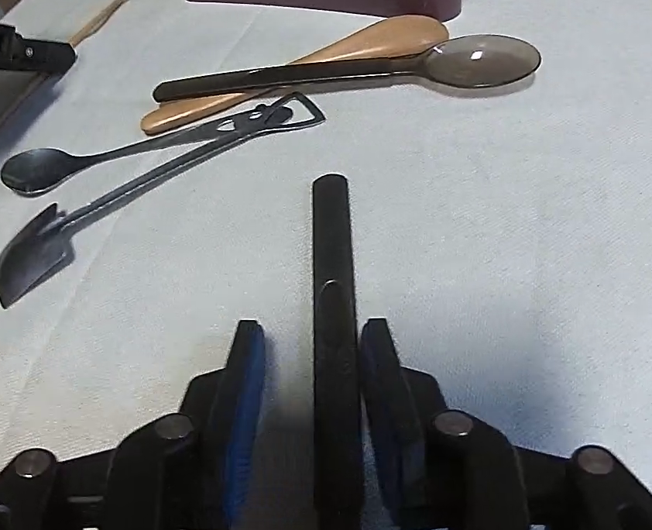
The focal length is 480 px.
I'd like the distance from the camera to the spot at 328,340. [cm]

12.7 cm.

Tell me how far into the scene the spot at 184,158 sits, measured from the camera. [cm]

17.6 cm.

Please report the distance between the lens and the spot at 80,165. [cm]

18.9 cm.

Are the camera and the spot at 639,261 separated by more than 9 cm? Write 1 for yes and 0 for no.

1

